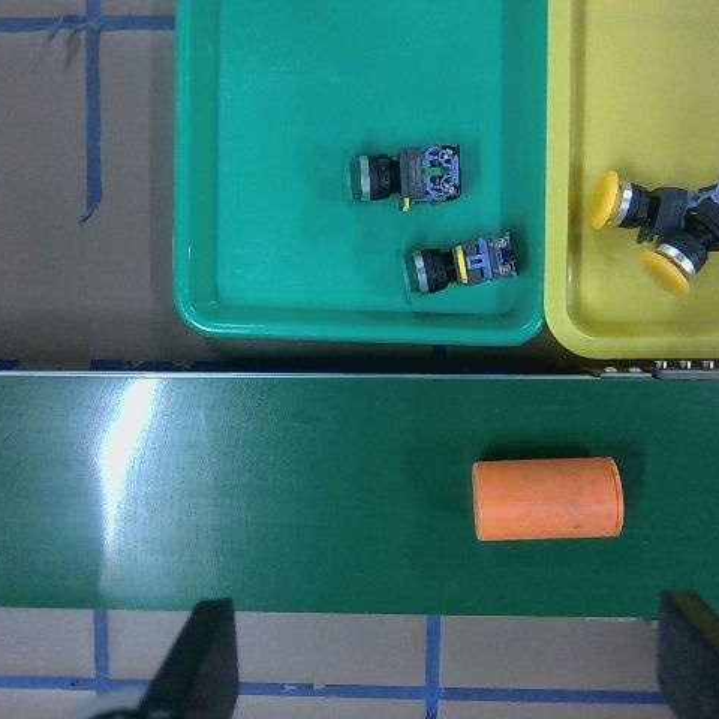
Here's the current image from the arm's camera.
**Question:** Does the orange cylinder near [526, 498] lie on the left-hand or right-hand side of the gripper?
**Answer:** right

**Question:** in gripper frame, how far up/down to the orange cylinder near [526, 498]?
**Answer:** down: 49 millimeters

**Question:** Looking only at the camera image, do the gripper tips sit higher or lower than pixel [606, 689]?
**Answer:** higher

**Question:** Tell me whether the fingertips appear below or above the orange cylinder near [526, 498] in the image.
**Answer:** below

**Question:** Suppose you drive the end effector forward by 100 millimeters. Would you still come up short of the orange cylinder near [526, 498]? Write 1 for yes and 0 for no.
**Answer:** 1

